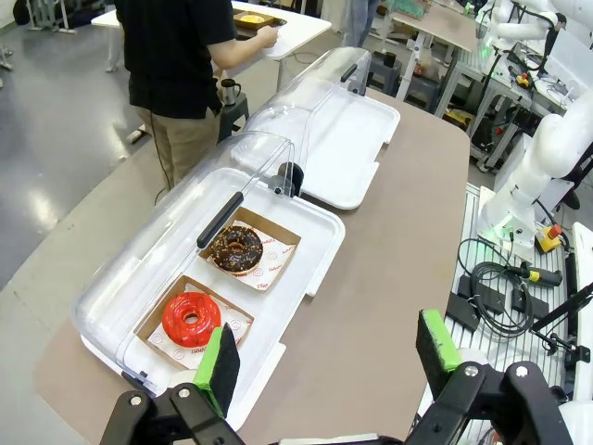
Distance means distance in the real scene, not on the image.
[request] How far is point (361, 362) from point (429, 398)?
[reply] 0.26 metres
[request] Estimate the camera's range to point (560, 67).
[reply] The camera is 1.63 metres from point (560, 67).
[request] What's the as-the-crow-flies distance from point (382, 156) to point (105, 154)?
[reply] About 1.72 metres, straight-line.
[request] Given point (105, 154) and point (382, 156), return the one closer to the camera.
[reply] Point (382, 156) is closest.
